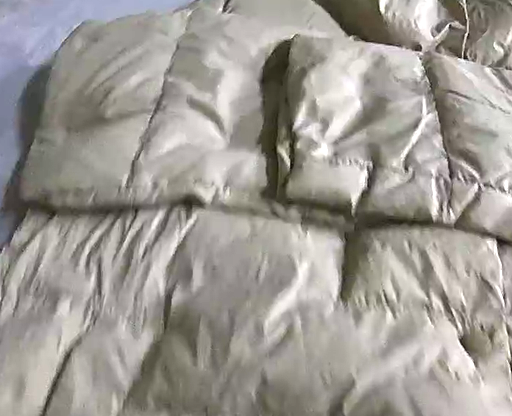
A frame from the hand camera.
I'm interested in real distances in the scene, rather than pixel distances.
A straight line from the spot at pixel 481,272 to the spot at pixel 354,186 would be 82 mm long.
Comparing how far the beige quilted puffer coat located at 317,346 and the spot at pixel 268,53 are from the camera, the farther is the spot at pixel 268,53.
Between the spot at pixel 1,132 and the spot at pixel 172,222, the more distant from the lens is the spot at pixel 1,132.
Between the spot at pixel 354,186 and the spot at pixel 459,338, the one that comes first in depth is the spot at pixel 459,338.
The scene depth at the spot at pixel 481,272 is 217 mm.
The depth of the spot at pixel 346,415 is 165 mm.
